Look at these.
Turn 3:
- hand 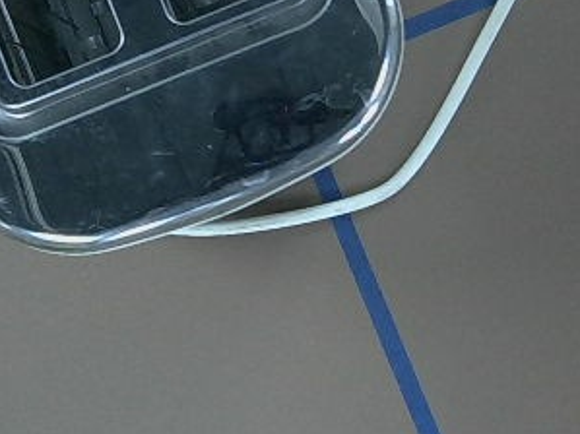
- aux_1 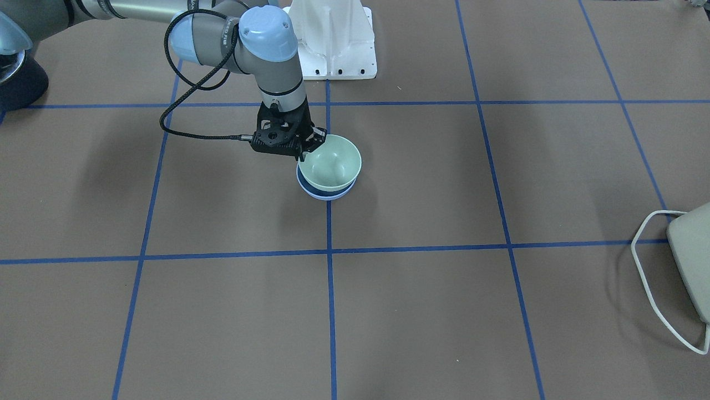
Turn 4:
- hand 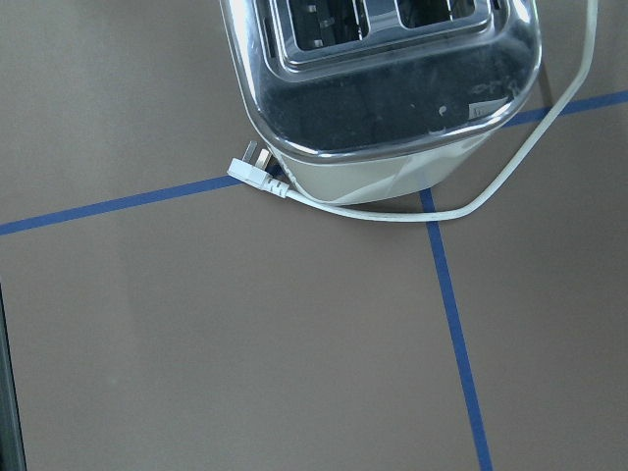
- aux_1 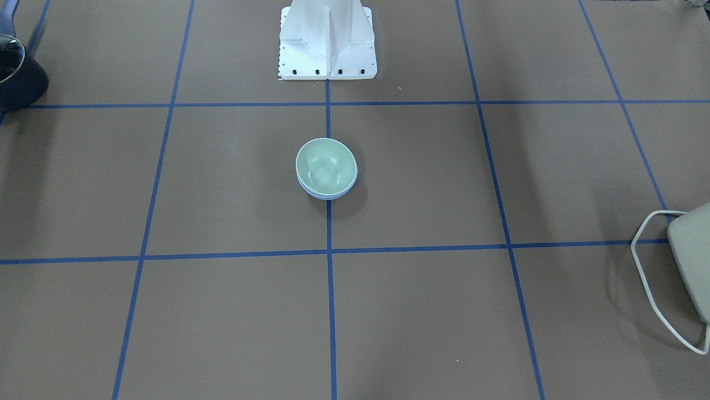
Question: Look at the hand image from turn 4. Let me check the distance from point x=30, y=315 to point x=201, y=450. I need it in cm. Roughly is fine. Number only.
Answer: 20

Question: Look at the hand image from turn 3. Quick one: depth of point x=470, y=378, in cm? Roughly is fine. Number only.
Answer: 46

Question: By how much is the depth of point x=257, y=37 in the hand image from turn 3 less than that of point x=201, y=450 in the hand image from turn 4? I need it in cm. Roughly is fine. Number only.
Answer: 13

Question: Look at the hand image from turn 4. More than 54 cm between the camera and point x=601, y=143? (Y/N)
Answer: N.

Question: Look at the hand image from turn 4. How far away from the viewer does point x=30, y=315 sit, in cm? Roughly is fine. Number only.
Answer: 42

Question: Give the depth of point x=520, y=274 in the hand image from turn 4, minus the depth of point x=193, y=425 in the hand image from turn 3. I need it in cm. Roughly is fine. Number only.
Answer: -7

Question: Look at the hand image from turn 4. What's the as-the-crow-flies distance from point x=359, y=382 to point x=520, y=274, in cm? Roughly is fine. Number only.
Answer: 17

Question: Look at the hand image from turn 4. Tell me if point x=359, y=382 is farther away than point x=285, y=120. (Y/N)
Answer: Y.

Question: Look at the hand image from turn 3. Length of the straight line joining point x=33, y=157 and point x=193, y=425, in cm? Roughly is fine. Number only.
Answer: 23

